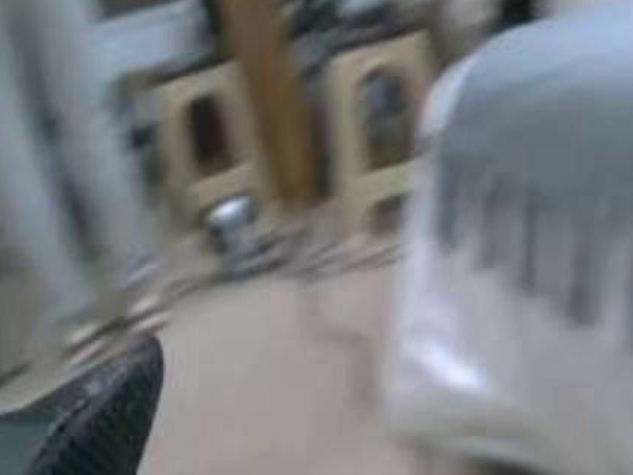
Query: Compared to the surface at (x=252, y=412), how much farther from the lens is the surface at (x=291, y=78)? I need it in feet.
Result: It's 3.0 ft farther away.
Query: Is the camera closer to the surface at (x=500, y=268) than to the surface at (x=364, y=129)?
Result: yes
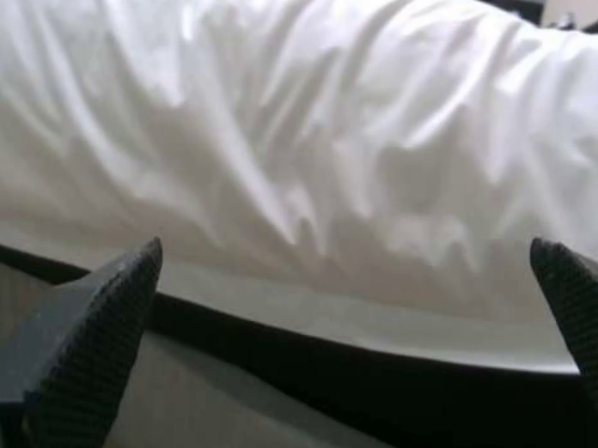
Query: Compared to the surface at (x=513, y=102), how much farther from the lens is the surface at (x=117, y=43)? I need it in feet.
Result: It's 0.4 ft farther away.
Query: Is the camera closer to the surface at (x=472, y=231) than to the surface at (x=211, y=238)?
Result: yes
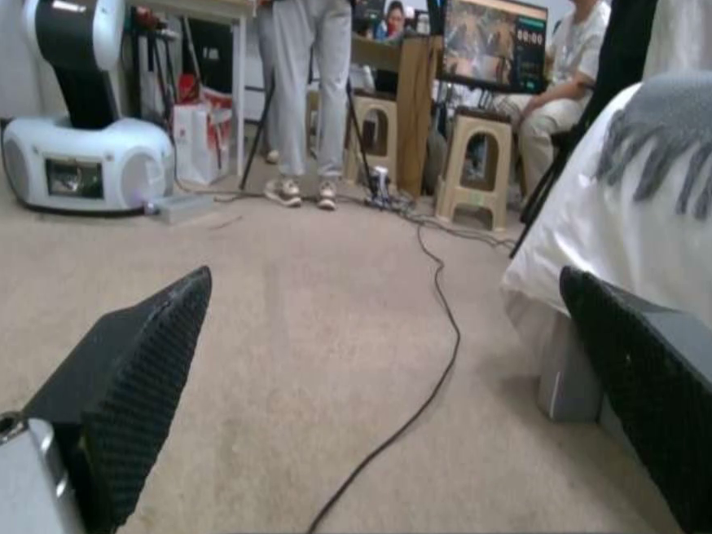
Query: Compared to the surface at (x=292, y=60), how much farther from the lens is the surface at (x=543, y=135)? I need it in feet.
Result: It's 1.2 ft farther away.
Query: Is the camera closer to the surface at (x=563, y=344) than to the surface at (x=193, y=477)?
Result: no
